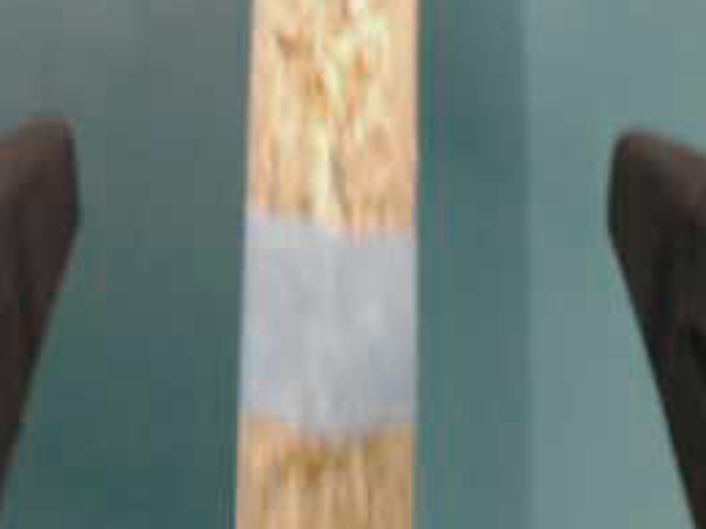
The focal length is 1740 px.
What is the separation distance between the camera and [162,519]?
20.5cm

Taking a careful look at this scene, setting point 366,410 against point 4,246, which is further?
point 366,410

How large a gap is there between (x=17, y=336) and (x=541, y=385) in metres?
0.087

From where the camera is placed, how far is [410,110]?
16.3cm

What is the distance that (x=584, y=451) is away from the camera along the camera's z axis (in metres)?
0.211

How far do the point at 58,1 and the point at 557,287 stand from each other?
0.072 metres

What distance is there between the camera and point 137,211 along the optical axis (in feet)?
0.694

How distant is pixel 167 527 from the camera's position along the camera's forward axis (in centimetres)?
20.5

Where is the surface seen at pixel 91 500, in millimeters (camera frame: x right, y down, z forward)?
(-31, 28, 205)

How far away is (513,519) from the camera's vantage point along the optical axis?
20.9cm

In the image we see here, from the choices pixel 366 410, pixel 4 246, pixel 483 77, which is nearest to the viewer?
pixel 4 246

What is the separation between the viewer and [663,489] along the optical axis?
0.210m

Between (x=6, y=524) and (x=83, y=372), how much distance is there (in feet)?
0.064

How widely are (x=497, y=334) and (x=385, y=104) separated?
0.056 m

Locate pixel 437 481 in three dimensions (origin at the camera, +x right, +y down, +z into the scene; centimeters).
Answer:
(1.0, 2.6, 20.9)

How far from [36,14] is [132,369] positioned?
1.82 inches

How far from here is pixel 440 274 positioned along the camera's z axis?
0.213 m

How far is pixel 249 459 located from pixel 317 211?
0.023 meters

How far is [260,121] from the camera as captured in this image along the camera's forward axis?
0.163 metres

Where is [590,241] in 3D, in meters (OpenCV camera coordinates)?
(0.029, -0.003, 0.215)

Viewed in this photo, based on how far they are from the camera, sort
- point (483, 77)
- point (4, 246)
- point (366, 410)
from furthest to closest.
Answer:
point (483, 77) → point (366, 410) → point (4, 246)

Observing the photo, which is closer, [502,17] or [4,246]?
[4,246]
